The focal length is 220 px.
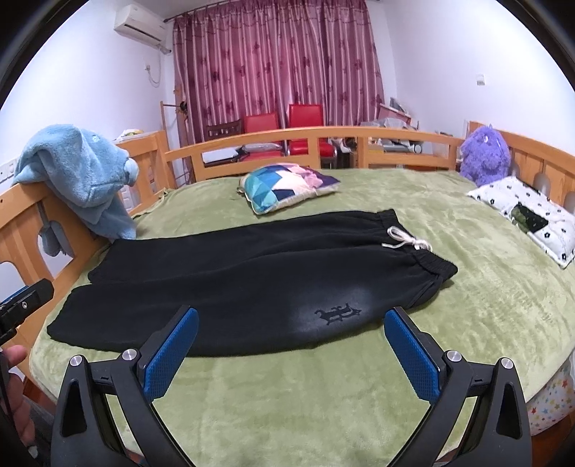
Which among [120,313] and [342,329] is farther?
[120,313]

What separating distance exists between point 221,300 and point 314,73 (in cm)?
249.6

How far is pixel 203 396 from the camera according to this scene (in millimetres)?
236

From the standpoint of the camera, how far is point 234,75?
6.077 ft

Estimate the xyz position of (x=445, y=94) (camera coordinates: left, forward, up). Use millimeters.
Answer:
(-1278, 1187, 1253)

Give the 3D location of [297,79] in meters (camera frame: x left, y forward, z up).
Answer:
(-0.062, 1.913, 1.790)

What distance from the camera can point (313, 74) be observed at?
6.179 feet

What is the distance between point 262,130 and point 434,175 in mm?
1720

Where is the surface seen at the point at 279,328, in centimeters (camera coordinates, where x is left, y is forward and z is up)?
(1.9, 33.5, -13.3)

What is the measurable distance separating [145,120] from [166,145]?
1.05 metres

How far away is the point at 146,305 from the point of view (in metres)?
0.39

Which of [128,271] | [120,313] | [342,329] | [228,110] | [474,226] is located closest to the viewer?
[342,329]

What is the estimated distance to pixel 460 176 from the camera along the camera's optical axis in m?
1.04

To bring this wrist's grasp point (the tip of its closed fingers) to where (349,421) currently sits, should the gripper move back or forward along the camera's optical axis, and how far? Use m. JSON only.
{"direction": "forward", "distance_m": 0.070}

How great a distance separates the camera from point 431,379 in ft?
0.20

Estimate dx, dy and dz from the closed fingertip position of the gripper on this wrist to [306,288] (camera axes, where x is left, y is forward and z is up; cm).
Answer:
(-2.4, 27.1, -4.3)

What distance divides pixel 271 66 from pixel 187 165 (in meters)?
1.50

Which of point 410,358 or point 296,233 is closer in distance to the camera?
point 410,358

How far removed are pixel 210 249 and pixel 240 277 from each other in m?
0.20

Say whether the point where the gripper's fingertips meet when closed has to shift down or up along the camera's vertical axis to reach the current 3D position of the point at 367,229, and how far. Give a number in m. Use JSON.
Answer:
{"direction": "up", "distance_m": 0.079}

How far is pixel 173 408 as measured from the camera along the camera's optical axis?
0.697 ft

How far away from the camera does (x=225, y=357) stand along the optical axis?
0.29 m

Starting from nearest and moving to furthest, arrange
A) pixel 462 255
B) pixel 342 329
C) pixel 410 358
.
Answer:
pixel 410 358, pixel 342 329, pixel 462 255

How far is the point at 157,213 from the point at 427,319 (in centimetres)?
109.7

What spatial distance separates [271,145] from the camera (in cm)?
187.8

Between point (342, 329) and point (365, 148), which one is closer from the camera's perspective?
point (342, 329)

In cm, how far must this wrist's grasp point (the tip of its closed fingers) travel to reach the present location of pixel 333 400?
19.5
